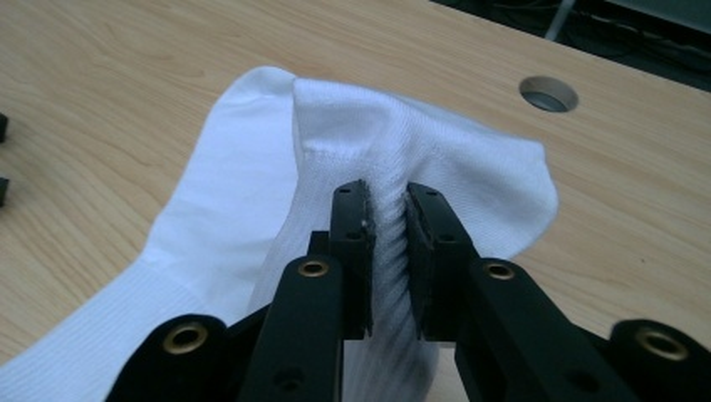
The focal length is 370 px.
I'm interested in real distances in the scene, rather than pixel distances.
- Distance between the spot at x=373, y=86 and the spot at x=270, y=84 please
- The vector from the spot at x=373, y=86 to the spot at x=270, y=84 has a length of 3.3 inches.
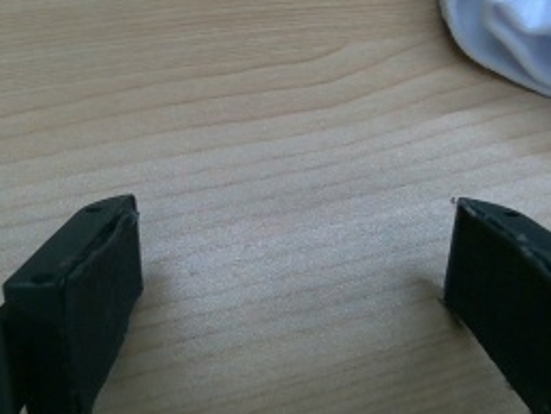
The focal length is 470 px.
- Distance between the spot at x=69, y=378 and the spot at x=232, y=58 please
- The vector from the spot at x=69, y=378 to the spot at x=232, y=58 has a length of 4.1 inches.
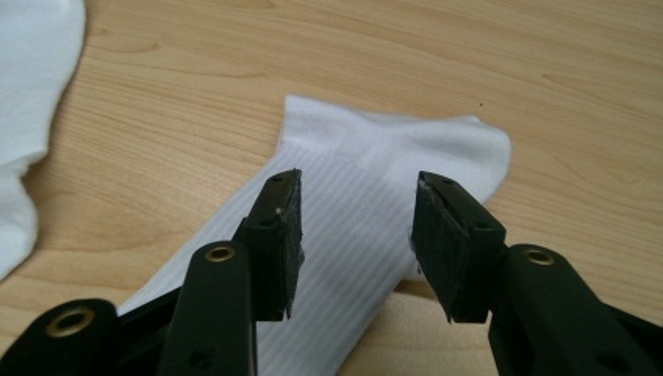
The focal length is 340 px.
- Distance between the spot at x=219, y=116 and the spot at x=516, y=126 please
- The vector from the spot at x=219, y=116 to the spot at x=516, y=126 has a length of 6.1 inches.
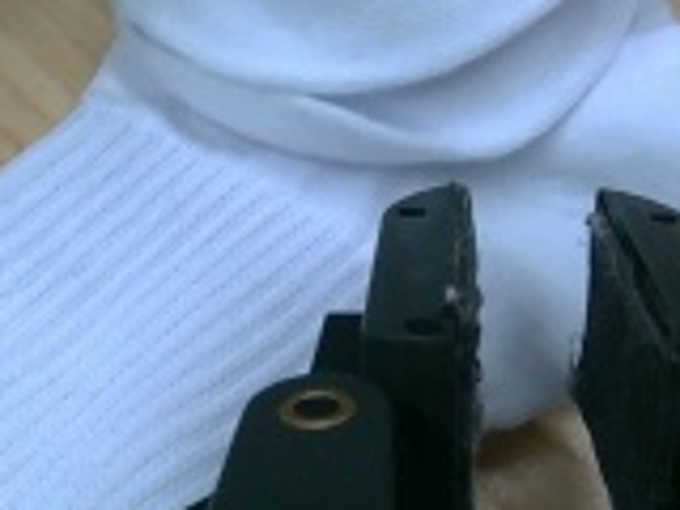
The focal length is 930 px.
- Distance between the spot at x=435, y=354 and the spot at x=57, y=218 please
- The vector from the spot at x=435, y=354 to the spot at x=57, y=218 has a length of 2.6 inches.
